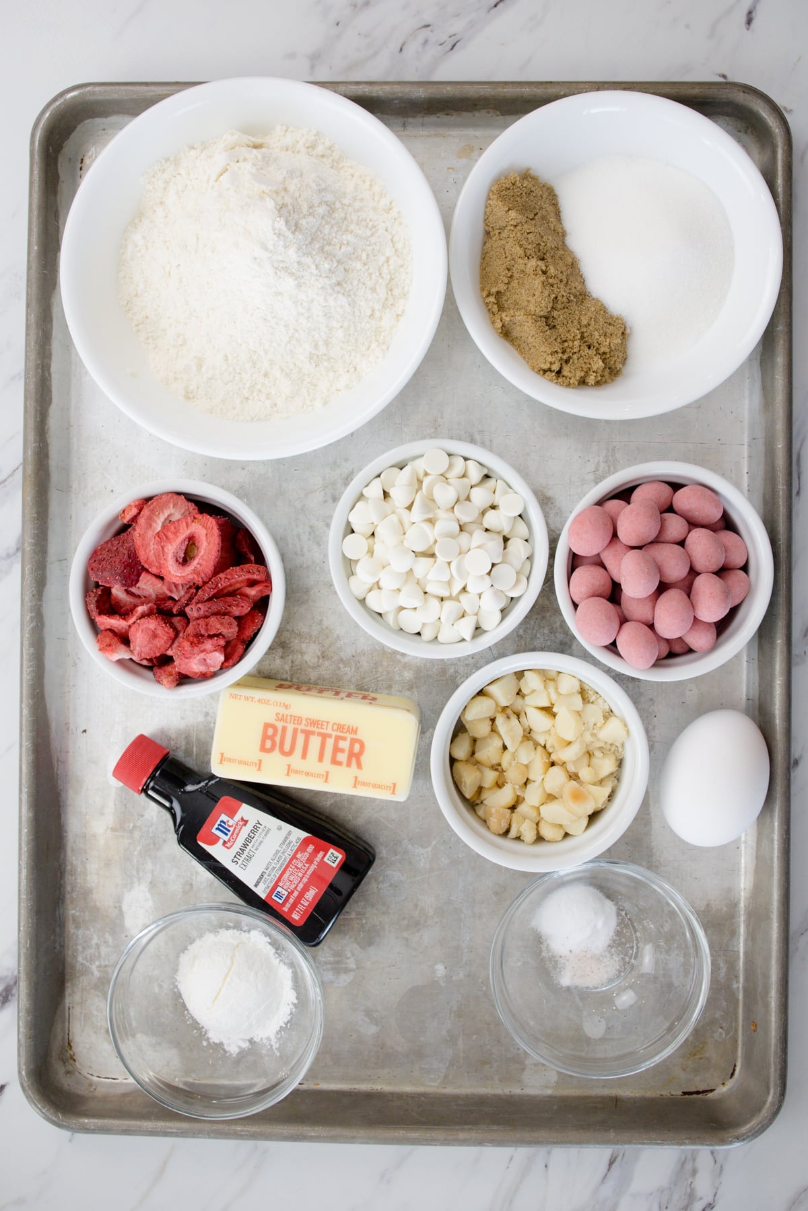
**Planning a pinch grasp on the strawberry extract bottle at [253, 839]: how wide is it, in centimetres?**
4.4 centimetres

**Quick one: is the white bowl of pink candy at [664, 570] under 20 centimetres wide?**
Yes

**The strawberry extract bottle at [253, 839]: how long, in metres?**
0.112 metres

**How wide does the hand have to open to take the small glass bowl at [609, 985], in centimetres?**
9.2 centimetres

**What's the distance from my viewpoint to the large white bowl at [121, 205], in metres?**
0.401 metres

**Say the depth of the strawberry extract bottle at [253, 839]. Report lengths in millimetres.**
408 millimetres

